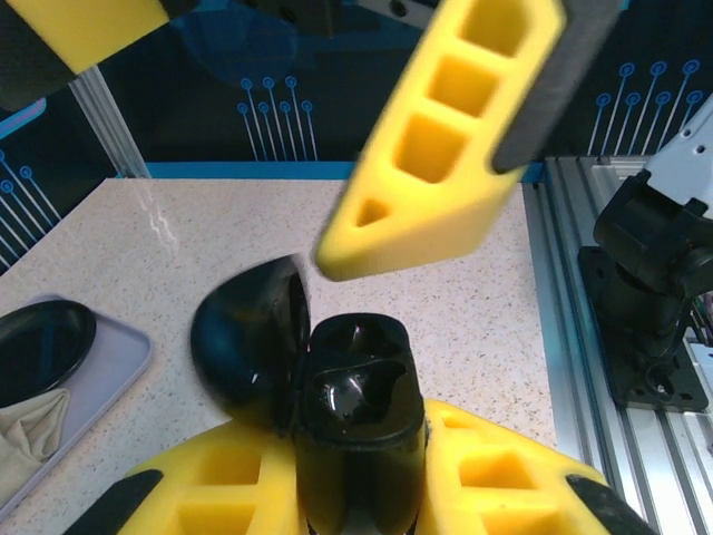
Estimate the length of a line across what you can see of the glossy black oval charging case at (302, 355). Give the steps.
Physical size ~ 4.7 cm
Opposite edges: (240, 274), (418, 505)
Apparent size = sqrt((418 - 240)**2 + (505 - 274)**2) = 292 px
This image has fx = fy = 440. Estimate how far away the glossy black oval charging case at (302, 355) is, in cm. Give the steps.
Distance from the camera = focal length * physical size / apparent size = 440 * 4.7 / 292 = 7.1 cm
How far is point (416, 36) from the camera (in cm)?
57.6
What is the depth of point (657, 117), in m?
0.58
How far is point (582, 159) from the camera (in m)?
0.64
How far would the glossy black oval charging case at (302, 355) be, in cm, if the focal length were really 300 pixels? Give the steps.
Distance from the camera = focal length * physical size / apparent size = 300 * 4.7 / 292 = 4.8 cm
